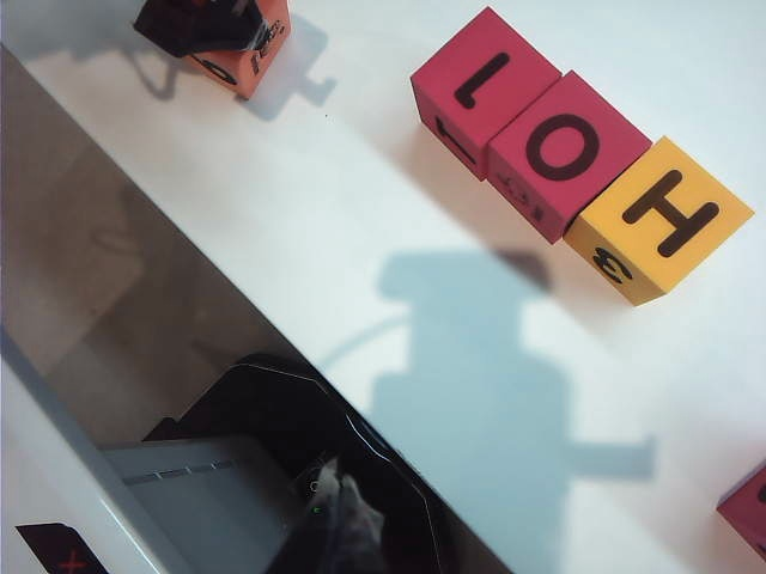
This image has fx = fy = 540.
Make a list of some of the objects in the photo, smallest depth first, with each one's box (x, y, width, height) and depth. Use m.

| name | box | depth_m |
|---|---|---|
| yellow letter block | [565, 138, 188, 167] | 0.231 |
| red letter block | [487, 72, 164, 171] | 0.242 |
| red letter block | [411, 7, 149, 174] | 0.253 |

